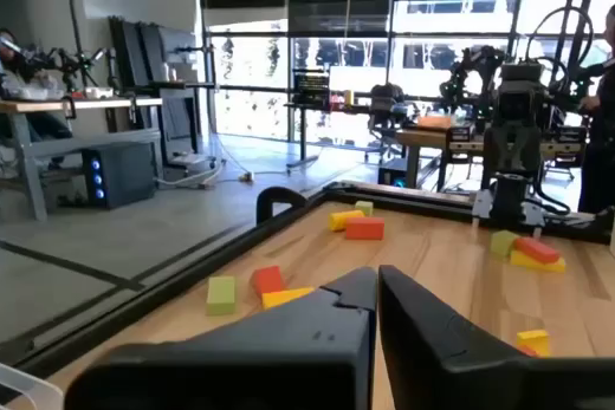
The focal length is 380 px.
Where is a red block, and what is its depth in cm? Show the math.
Position in the image: (530, 246)
Edge pixels: (516, 240), (557, 260)
Span in the image = √((557 − 516)² + (260 − 240)²) = 46 px
Actual span ≈ 6.3 cm
Distance = focal length × actual span / span in the image = 380 × 6.3 / 46 = 52.0 cm
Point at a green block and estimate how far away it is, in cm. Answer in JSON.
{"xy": [220, 300], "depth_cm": 42.1}
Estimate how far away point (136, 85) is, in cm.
352.4
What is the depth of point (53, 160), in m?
3.07
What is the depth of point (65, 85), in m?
2.88
